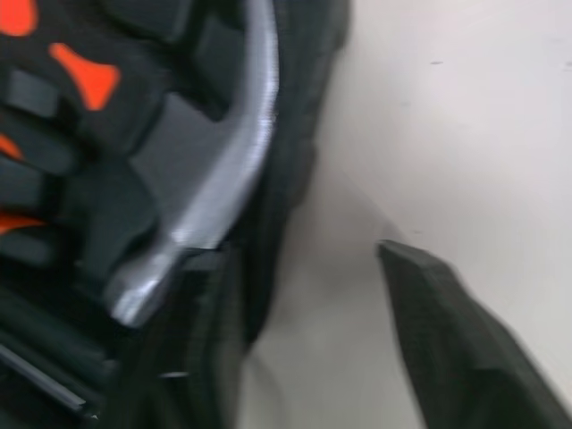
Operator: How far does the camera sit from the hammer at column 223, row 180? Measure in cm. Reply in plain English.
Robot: It's about 9 cm away.
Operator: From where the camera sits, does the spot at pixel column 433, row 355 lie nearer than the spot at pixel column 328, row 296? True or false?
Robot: True
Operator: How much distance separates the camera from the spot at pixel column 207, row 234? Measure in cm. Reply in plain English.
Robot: About 9 cm from the camera.
